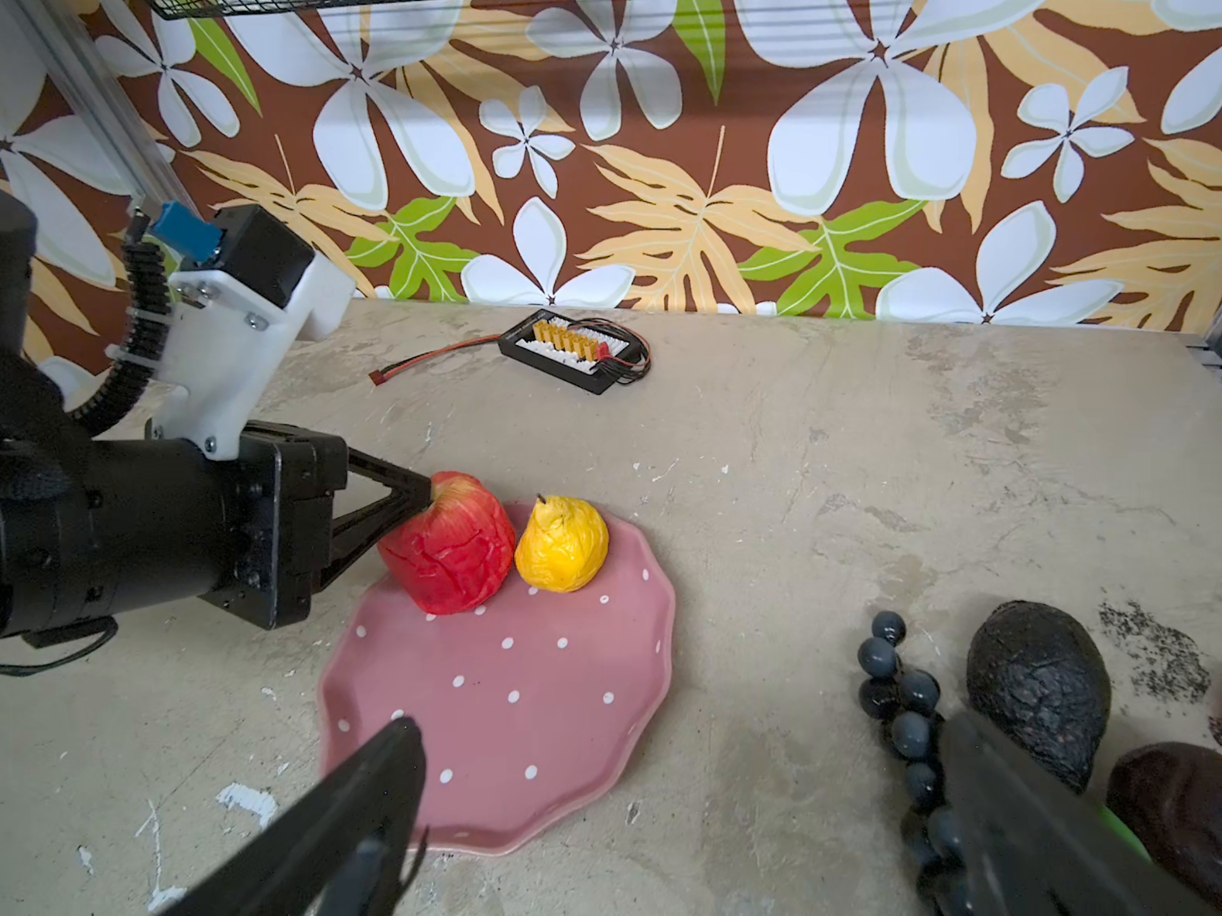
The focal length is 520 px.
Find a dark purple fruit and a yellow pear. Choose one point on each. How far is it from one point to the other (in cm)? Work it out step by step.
Dark purple fruit: at (1216, 825), depth: about 19.4 cm
Yellow pear: at (563, 542), depth: about 30.5 cm
Offset in the image plane: about 28.0 cm
Depth offset = 30.5 - 19.4 = 11.1 cm
Distance = sqrt(offset in the image plane^2 + depth offset^2) = sqrt(28.0^2 + 11.1^2) = 30.1 cm
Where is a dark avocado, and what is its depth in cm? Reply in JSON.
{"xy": [1038, 685], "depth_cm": 23.7}
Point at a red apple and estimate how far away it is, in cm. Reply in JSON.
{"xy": [454, 550], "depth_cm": 28.6}
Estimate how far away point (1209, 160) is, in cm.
44.7
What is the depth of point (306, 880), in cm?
6.6
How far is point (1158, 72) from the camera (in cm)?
41.8
